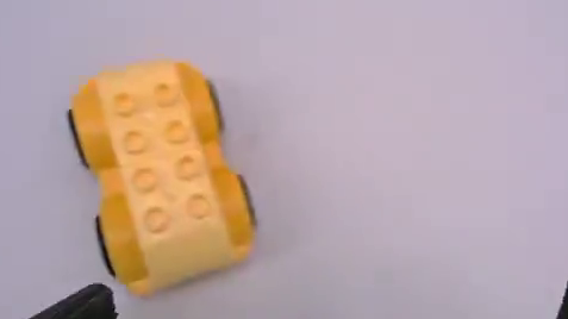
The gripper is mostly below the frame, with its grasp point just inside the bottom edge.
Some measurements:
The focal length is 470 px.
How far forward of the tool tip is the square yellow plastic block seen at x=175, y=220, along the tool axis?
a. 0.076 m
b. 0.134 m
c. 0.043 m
a
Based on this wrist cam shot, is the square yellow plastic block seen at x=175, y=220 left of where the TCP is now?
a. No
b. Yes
b
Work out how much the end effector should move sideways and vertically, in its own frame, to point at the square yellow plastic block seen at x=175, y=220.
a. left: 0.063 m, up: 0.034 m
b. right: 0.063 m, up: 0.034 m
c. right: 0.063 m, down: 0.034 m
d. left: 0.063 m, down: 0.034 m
d
